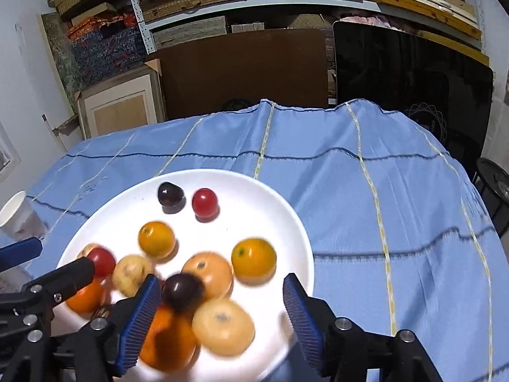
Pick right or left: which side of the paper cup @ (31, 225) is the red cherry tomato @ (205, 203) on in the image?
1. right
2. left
1
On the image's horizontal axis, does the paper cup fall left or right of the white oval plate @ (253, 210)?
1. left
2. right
1
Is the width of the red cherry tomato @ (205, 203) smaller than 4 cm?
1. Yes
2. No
1
